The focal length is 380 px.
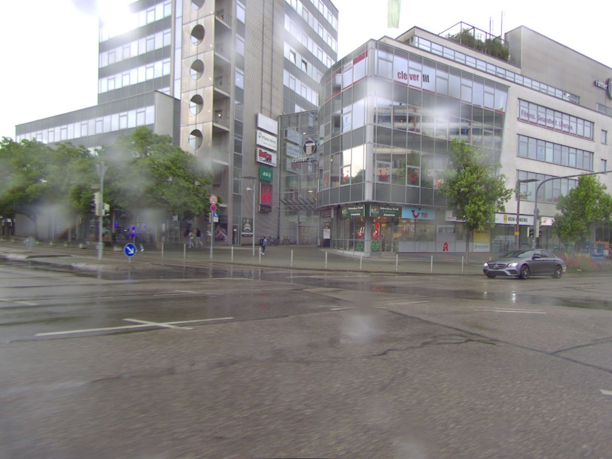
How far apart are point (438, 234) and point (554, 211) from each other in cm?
1288

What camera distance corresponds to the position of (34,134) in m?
50.1

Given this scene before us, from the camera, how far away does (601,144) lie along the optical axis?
4791cm

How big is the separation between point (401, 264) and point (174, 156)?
21.4 meters

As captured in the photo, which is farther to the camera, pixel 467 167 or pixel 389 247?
pixel 389 247

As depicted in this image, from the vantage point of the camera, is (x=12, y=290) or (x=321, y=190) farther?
(x=321, y=190)

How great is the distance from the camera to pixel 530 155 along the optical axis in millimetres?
40435

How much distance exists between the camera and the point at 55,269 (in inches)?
520

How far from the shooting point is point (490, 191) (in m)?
28.7

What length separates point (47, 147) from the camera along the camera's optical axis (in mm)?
47560

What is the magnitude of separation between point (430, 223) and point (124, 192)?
27263mm

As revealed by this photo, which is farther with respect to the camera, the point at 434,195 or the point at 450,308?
the point at 434,195

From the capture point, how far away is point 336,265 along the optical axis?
828 inches

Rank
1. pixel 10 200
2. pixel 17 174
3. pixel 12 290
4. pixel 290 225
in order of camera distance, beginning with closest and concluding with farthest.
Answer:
pixel 12 290, pixel 17 174, pixel 10 200, pixel 290 225

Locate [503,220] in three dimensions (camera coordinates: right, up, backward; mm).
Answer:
(21234, 870, -40760)

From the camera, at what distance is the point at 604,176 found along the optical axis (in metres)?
48.4

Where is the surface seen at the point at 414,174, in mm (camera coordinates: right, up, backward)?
(8968, 4400, -31328)

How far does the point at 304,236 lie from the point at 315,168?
1876cm

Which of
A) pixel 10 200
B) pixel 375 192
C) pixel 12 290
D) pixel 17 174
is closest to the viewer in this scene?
pixel 12 290

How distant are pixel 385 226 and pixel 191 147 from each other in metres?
21.5

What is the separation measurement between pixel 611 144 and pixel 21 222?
83106 millimetres

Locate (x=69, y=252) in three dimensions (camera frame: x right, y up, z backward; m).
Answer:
(-13.75, -1.27, -21.69)

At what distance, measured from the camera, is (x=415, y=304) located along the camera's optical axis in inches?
336
